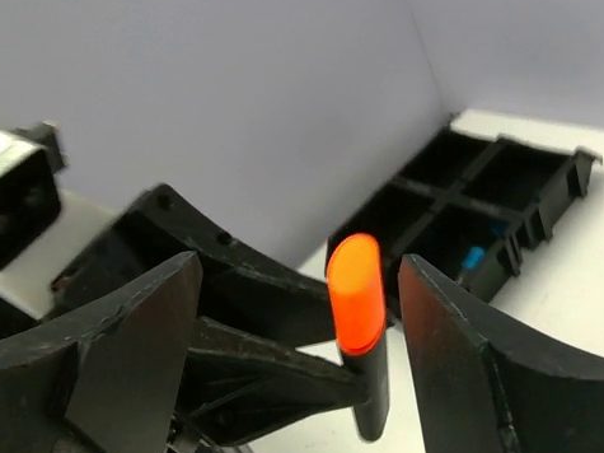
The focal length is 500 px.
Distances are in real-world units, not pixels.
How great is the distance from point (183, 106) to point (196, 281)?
2.036ft

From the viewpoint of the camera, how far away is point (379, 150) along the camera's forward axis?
0.951m

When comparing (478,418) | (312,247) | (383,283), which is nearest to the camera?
(478,418)

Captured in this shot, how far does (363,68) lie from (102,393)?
0.858 meters

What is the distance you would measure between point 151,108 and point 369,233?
372 millimetres

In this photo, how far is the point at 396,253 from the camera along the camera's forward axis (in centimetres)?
66.6

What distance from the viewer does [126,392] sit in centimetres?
9.7

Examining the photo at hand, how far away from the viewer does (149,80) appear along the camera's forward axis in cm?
68.4

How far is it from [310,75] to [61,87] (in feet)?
1.249

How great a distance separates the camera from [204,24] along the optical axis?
0.701 m

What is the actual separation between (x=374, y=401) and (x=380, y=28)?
2.633 ft

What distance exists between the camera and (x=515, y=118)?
2.876ft

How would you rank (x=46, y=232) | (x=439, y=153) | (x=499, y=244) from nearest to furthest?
(x=46, y=232) → (x=499, y=244) → (x=439, y=153)

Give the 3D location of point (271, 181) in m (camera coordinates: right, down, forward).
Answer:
(-0.051, -0.076, 0.838)

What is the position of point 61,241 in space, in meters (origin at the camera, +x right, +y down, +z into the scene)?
(-0.103, 0.006, 0.216)

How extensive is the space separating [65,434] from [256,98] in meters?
0.743

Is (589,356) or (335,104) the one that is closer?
(589,356)

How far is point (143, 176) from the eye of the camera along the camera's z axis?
71.8 centimetres

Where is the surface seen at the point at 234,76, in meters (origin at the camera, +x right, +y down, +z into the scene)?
(-0.102, -0.226, 0.748)

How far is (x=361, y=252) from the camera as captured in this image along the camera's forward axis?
0.549 ft

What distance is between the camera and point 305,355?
0.635 ft

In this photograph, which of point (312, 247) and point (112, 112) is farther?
point (312, 247)

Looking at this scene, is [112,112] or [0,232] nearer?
[0,232]
